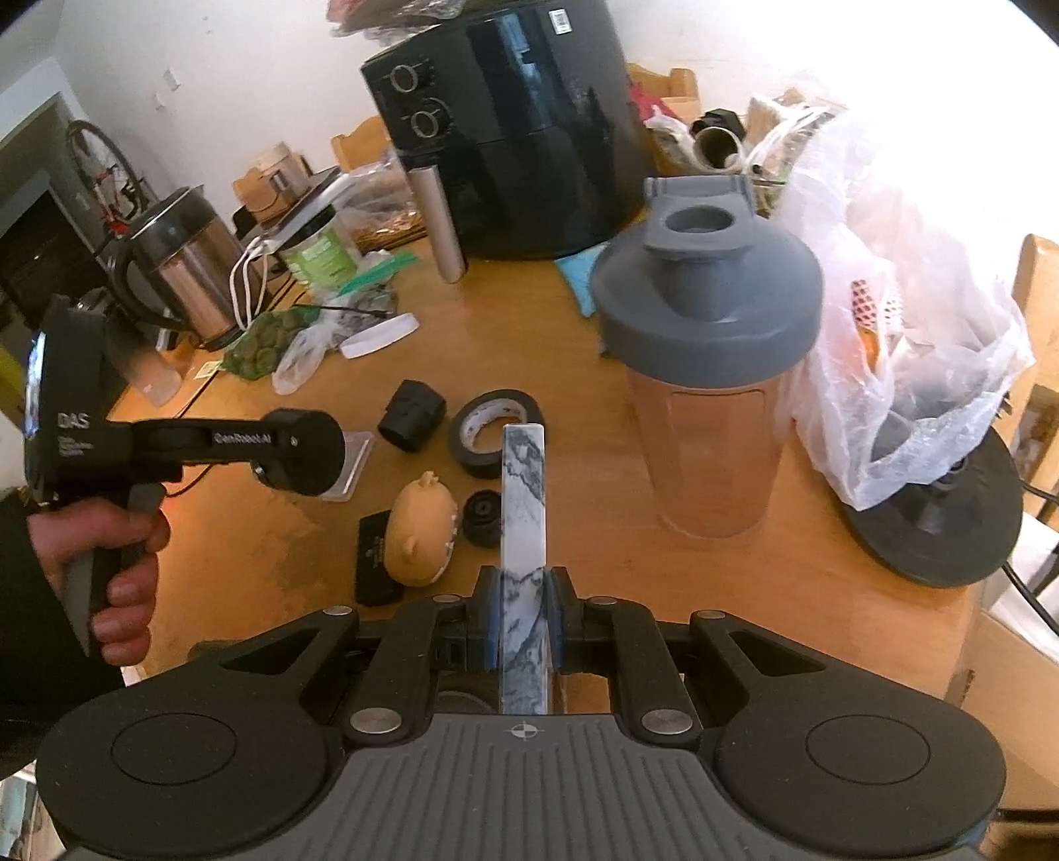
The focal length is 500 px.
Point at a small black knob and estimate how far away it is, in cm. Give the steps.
Location: (482, 516)
Edge pixels: (479, 547), (483, 490)
Apparent size = √((483 - 479)² + (547 - 490)²) = 57 px
Physical size ≈ 3.7 cm
Distance from the camera = focal length · physical size / apparent size = 500 · 3.7 / 57 = 32.5 cm
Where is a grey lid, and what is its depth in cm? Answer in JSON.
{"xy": [705, 371], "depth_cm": 15.4}
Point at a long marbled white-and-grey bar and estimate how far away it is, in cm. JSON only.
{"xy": [525, 530], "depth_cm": 12.4}
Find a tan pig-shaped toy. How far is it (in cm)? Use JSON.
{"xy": [424, 536], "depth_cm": 29.2}
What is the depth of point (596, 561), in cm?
29.9
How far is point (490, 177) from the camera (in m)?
0.444
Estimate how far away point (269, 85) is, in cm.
89.4
